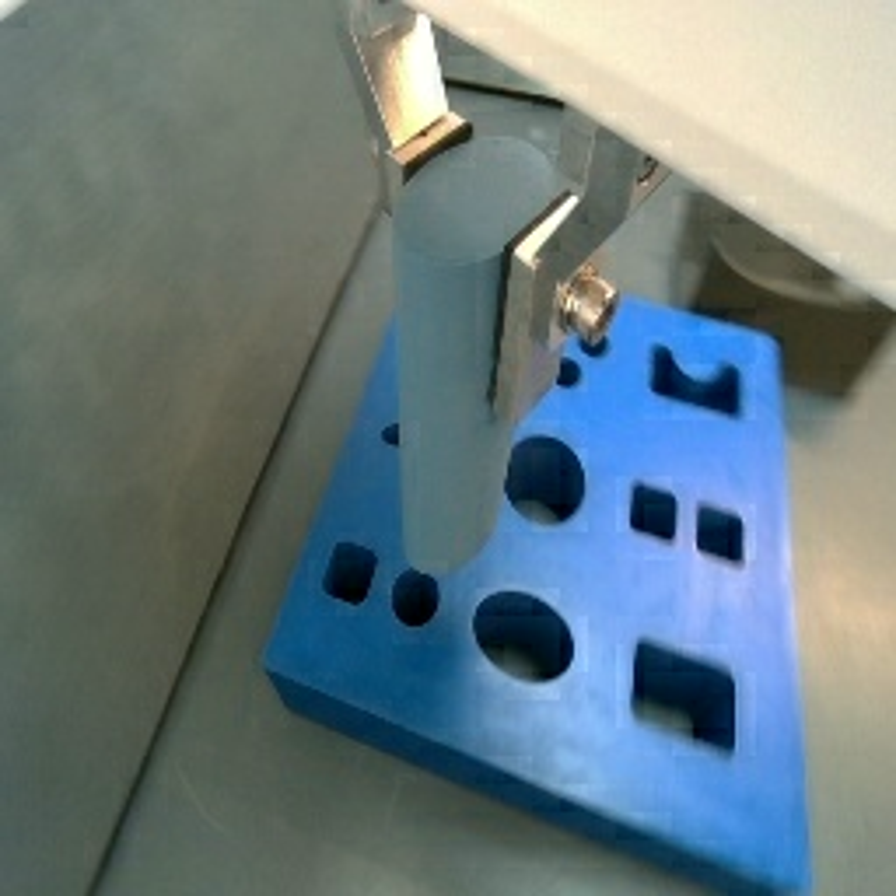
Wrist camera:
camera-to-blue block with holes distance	24.2cm.
